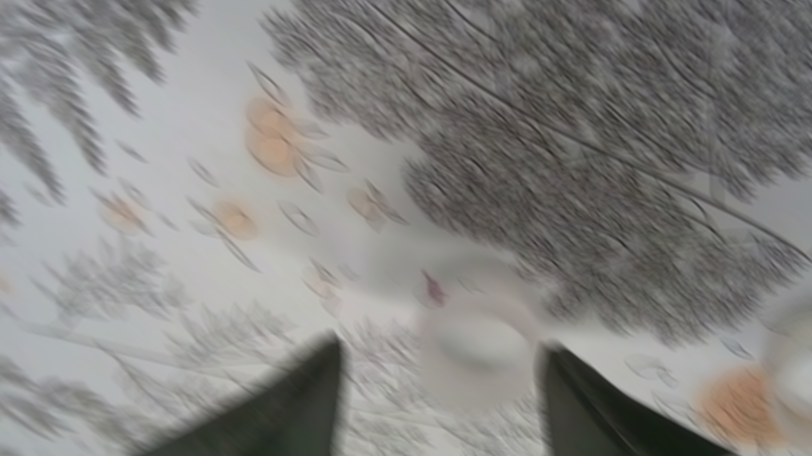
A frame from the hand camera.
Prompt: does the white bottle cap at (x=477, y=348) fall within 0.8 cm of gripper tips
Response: No

